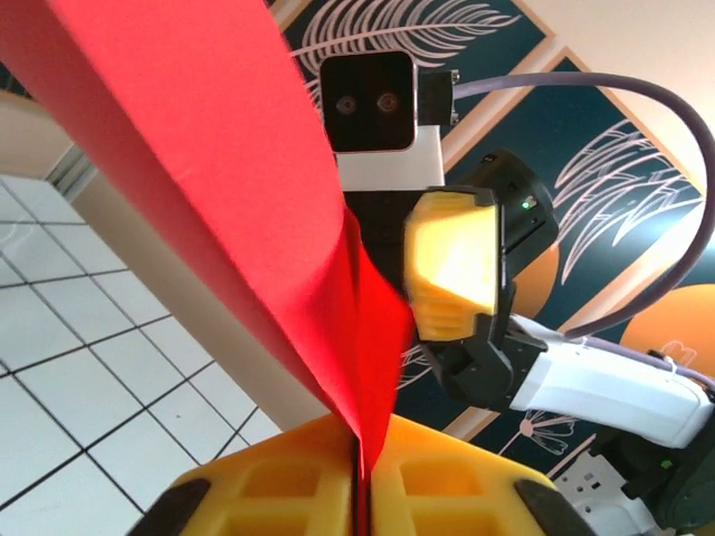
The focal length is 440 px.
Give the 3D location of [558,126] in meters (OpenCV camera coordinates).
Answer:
(0.317, -0.225, 0.686)

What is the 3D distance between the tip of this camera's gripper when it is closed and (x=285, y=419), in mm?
684

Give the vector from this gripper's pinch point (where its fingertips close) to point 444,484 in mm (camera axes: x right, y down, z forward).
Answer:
(13, 1, -22)

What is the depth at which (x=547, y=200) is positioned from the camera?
0.879 feet

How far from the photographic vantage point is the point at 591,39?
0.683 metres

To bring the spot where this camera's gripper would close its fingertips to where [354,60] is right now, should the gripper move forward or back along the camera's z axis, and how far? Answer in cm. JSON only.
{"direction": "forward", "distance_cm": 9.7}

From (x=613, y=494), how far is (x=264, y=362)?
0.536m

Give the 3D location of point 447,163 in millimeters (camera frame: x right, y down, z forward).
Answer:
(148, -173, 712)

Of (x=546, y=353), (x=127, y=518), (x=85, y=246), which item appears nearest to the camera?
(x=546, y=353)

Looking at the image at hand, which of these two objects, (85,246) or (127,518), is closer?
(127,518)

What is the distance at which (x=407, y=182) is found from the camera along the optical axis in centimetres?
20.1

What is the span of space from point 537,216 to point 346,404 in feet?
0.774

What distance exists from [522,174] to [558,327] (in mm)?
532

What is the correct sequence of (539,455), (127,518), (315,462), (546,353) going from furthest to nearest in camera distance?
1. (539,455)
2. (127,518)
3. (546,353)
4. (315,462)

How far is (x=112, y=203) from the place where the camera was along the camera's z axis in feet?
2.534

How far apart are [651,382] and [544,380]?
0.101 meters

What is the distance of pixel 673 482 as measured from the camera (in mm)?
355

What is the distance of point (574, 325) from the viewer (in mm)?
712

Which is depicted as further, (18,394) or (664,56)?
(664,56)

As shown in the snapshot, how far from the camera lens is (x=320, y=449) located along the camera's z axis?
7.3cm

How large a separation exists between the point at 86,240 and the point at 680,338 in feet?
3.086

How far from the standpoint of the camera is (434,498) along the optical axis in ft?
0.196

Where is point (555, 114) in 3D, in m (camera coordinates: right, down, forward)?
(0.313, -0.244, 0.685)

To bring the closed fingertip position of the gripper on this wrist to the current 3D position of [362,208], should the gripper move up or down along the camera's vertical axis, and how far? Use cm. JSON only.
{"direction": "up", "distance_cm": 6.2}

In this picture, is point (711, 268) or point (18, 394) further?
point (711, 268)

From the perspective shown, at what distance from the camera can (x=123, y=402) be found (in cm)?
49.0

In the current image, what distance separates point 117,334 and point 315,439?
0.578m
